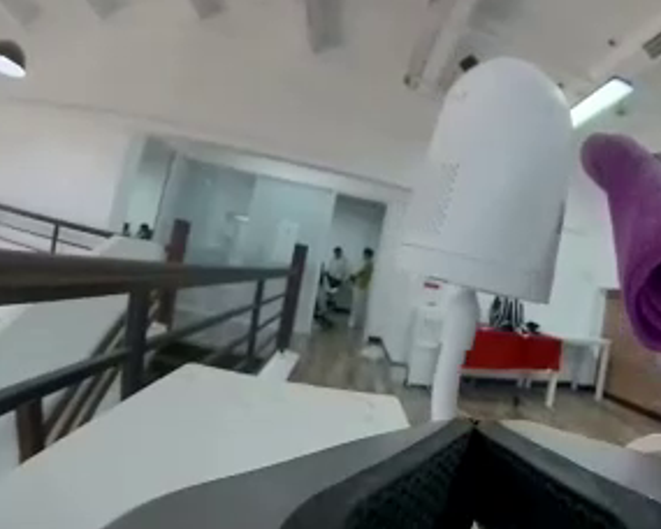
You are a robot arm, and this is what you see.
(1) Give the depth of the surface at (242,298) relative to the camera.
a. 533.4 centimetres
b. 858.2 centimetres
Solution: a
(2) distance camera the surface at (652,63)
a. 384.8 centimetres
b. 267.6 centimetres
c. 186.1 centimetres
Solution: c
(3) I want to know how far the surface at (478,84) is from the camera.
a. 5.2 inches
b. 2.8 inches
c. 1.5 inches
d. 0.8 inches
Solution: a
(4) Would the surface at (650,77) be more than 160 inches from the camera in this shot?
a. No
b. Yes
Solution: a
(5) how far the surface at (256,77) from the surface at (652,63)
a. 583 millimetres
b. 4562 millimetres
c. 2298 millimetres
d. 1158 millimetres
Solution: b
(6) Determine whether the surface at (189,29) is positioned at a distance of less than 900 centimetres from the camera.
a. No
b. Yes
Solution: b
